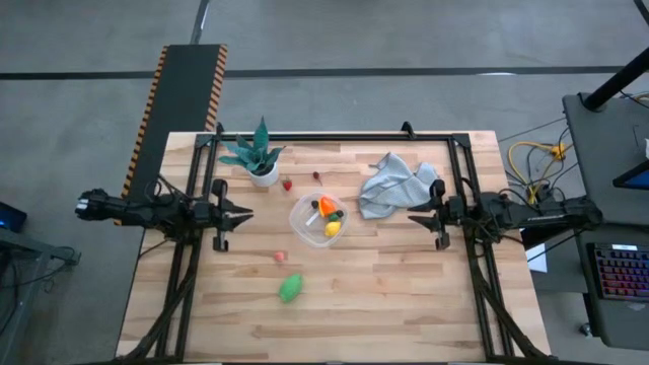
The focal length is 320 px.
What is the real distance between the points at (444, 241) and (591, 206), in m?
0.433
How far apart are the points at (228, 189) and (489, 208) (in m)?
0.668
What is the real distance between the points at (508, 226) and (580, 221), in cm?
20.1
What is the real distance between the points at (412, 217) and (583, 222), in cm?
45.1
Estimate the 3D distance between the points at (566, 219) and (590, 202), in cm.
7.8
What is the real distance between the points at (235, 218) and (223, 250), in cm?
8.5
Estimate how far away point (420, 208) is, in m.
0.863
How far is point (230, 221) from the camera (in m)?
0.822
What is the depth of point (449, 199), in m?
0.801
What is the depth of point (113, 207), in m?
0.851
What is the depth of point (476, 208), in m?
0.807
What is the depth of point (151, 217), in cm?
84.1
